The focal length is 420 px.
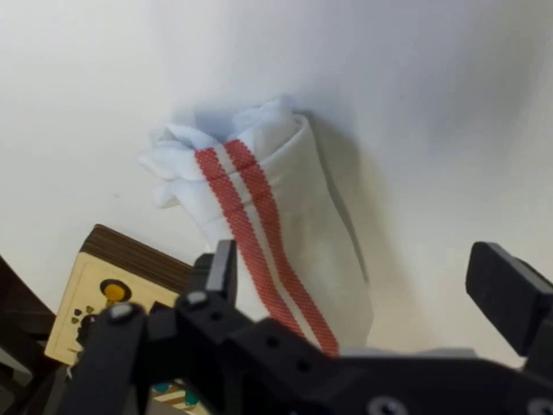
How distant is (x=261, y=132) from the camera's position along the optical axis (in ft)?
0.697

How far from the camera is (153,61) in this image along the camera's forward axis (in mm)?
237

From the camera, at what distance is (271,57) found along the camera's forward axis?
227 millimetres

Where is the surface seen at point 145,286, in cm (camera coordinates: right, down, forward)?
(-9.7, 5.9, 31.3)

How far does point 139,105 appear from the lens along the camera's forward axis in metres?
0.254

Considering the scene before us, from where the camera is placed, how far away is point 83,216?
0.316m

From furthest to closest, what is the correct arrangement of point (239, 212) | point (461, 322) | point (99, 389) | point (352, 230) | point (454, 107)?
point (461, 322) > point (352, 230) > point (454, 107) > point (239, 212) > point (99, 389)

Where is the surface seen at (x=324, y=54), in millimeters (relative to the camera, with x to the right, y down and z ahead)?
(25, -80, 223)

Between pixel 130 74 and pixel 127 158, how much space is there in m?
0.059

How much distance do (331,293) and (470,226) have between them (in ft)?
0.358

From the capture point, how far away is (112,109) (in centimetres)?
25.8

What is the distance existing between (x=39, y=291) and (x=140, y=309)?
32.6cm

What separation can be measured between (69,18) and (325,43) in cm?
13.9

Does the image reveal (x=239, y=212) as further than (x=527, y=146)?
No

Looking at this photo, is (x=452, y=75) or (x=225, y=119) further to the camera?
(x=225, y=119)

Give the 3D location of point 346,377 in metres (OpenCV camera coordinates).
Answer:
(0.013, 0.032, 0.080)

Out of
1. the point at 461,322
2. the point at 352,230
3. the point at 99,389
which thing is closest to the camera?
the point at 99,389

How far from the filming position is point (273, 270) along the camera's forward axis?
215mm

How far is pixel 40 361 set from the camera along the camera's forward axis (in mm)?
1200

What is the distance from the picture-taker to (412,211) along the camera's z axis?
27.7 cm

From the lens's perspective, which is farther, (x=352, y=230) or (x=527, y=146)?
(x=352, y=230)

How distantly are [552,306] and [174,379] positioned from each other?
0.349ft
